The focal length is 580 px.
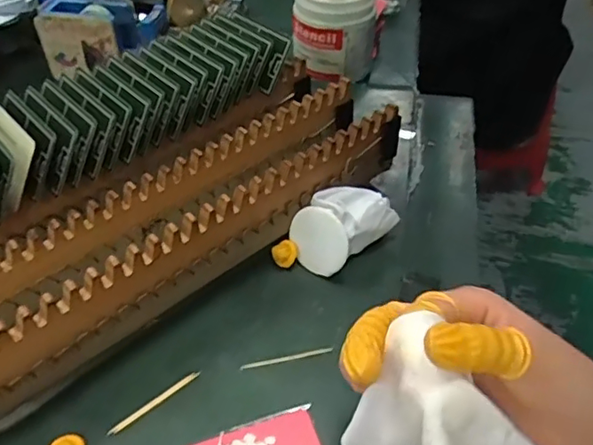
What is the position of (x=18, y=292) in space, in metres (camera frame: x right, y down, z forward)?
(-0.179, 0.045, 0.370)

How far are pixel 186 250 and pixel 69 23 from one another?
13.12 inches

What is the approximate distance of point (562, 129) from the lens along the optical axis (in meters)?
1.833

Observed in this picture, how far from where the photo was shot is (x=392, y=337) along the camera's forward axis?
10.17 inches

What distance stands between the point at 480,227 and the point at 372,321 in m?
1.316

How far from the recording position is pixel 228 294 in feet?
1.400

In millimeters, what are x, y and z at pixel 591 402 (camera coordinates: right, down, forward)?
(134, 82, 262)

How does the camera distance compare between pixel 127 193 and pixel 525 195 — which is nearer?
pixel 127 193

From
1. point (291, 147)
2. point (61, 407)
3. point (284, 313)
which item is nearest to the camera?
point (61, 407)

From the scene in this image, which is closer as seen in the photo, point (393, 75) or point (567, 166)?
point (393, 75)

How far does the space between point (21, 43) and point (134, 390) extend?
20.54 inches

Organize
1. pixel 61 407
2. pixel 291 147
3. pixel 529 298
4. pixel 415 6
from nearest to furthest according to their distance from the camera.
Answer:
pixel 61 407, pixel 291 147, pixel 415 6, pixel 529 298

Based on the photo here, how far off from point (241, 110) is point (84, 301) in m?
0.219

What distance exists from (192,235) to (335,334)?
120 mm

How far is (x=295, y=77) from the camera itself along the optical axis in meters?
0.523

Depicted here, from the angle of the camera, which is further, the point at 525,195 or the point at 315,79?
the point at 525,195

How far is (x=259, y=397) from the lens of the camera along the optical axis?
0.372 meters

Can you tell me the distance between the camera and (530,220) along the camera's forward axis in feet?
5.122

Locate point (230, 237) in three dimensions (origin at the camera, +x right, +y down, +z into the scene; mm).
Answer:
(-47, 11, 405)

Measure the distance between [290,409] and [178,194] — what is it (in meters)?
0.171

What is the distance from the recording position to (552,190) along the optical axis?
1640 millimetres

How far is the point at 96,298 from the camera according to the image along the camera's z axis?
0.349 meters

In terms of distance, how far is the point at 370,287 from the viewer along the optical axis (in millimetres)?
436
